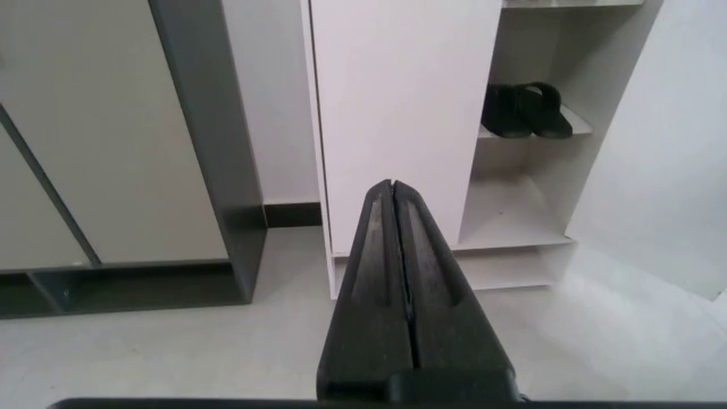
**What's the depth to the spot at pixel [540, 377]?**
614 millimeters

**Depth to the spot at pixel [670, 74], please.**
475 millimeters

**From the spot at pixel [19, 381], how far is the spot at pixel [670, 74]?**
1101 millimeters

**distance from camera to the spot at pixel [408, 65]?**
463 millimeters

**Do you think the spot at pixel [339, 130] or the spot at pixel [528, 269] is closer to the camera?**
the spot at pixel [339, 130]

